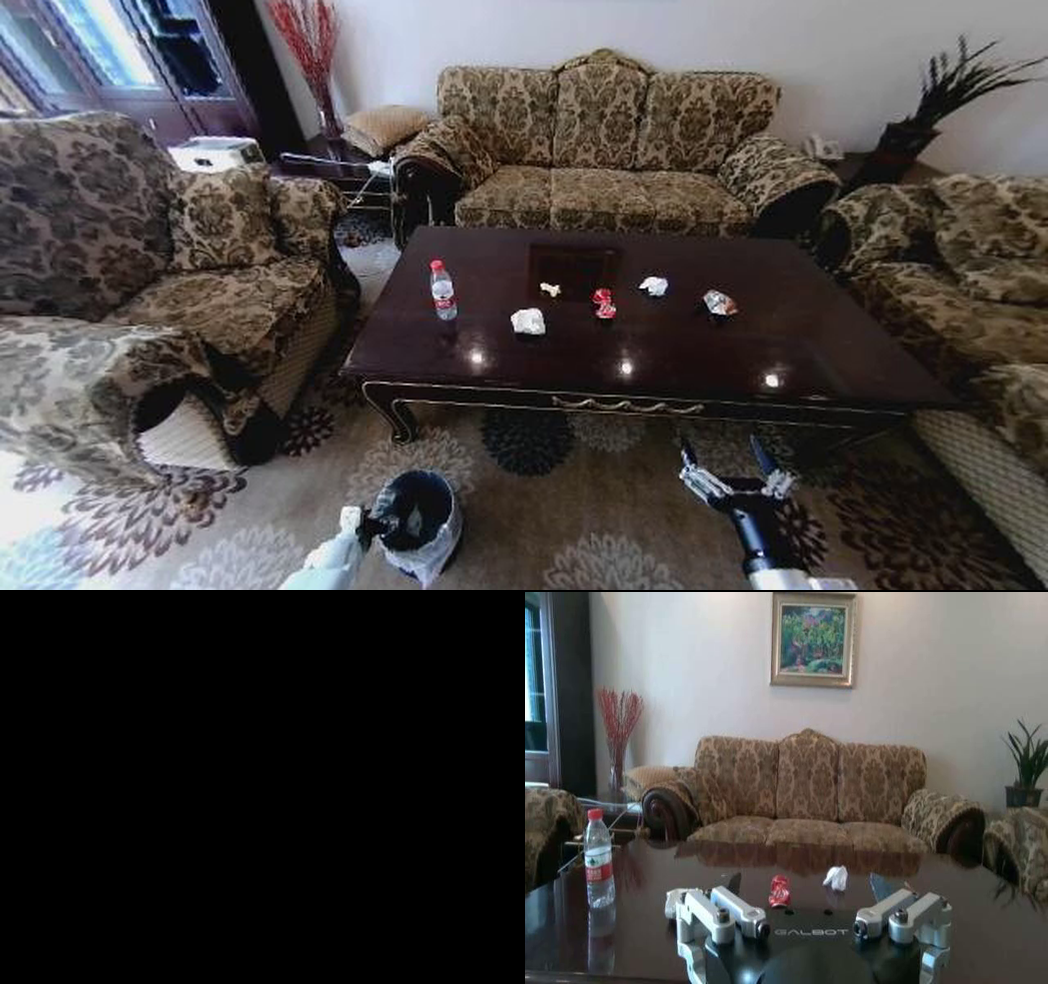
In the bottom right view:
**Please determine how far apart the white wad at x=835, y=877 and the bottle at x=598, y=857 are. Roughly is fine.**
approx 72 cm

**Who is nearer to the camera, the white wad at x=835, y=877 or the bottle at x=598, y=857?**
I'd say the bottle.

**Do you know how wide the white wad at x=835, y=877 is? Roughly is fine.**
Approximately 7 cm.

